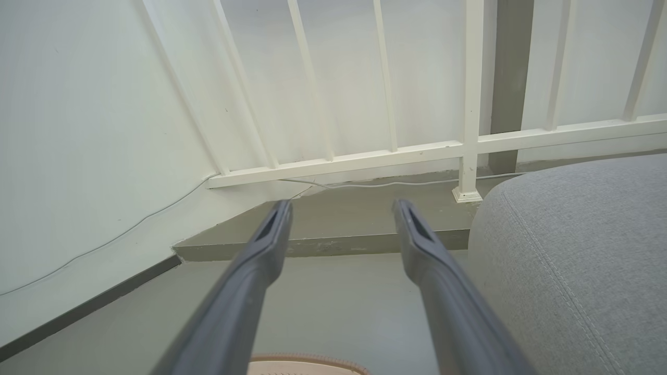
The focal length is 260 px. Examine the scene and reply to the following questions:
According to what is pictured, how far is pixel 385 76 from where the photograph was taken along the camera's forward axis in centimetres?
64.3

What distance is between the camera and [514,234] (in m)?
0.325

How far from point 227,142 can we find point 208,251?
0.388m

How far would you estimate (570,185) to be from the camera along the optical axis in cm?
32.4

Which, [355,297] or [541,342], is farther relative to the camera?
[355,297]

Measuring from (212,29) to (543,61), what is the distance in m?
0.992

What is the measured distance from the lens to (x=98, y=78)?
66.0cm

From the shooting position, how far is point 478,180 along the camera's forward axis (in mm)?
844

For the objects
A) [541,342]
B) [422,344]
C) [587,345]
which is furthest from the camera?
[422,344]

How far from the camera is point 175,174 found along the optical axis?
83.8 cm

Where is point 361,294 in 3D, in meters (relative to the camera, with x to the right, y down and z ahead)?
(0.071, 0.278, 0.654)

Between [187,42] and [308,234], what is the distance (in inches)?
27.22

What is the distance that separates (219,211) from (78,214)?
0.405 m

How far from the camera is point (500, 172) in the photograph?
0.878 meters

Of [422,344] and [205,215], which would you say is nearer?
[422,344]

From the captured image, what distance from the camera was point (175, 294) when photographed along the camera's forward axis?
2.619 ft

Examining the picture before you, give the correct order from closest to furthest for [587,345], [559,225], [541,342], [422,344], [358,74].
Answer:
1. [587,345]
2. [541,342]
3. [559,225]
4. [422,344]
5. [358,74]

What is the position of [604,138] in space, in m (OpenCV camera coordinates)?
(0.677, -0.118, 0.604)

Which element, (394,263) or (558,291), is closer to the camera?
(558,291)

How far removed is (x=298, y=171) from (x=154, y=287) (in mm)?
637

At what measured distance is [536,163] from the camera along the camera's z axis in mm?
850

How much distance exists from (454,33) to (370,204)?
0.592 m

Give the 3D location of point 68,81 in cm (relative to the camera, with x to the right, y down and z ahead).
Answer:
(-69.7, -27.4, 62.4)
